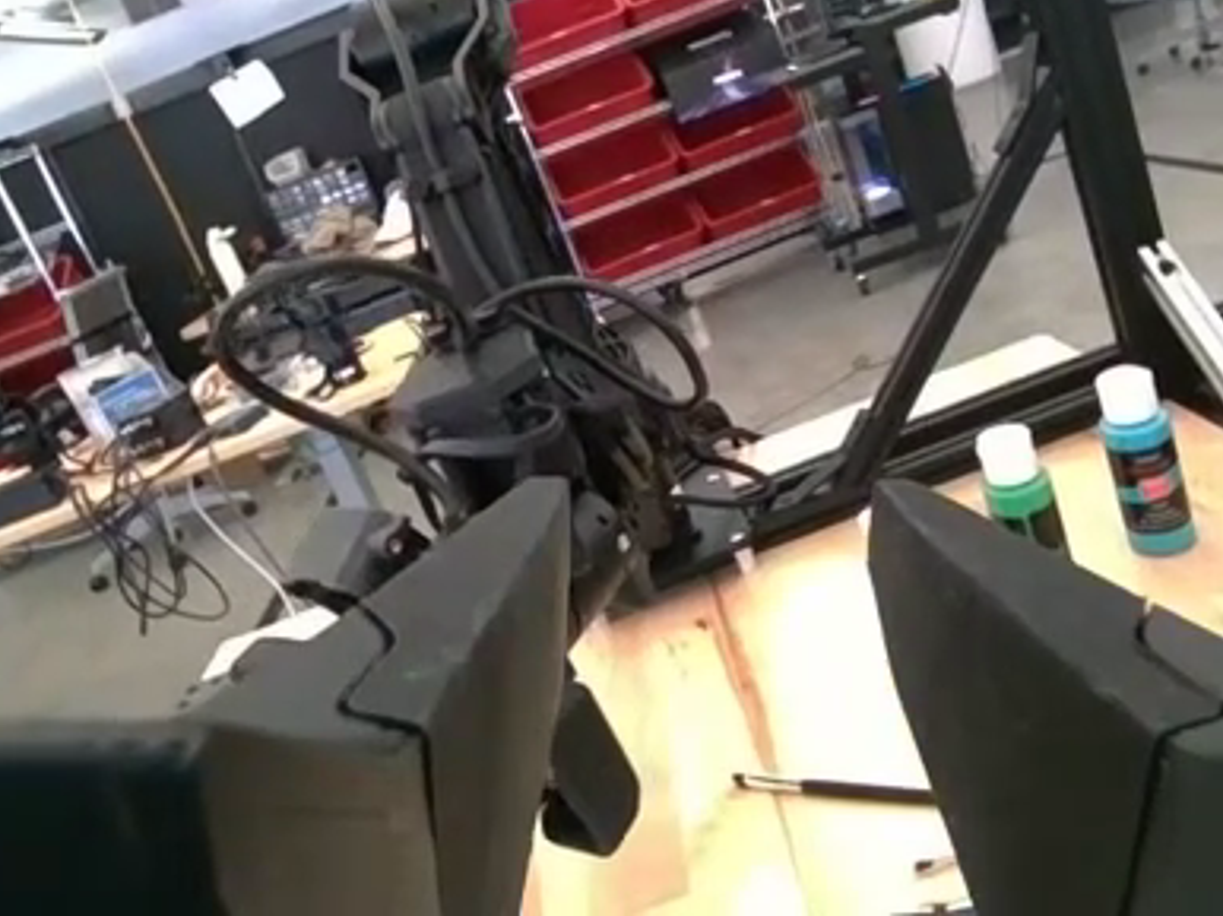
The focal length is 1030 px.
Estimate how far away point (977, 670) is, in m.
0.081
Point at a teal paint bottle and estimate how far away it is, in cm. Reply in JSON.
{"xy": [1142, 451], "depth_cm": 52.2}
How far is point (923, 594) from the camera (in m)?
0.090
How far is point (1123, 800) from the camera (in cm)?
6.1
